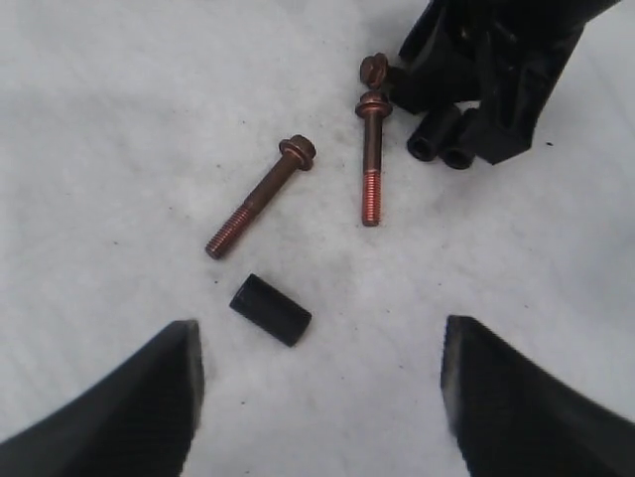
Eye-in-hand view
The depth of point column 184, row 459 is 0.105 meters.
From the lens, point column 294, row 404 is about 0.214 meters away.
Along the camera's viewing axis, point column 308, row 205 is 0.246 meters out.
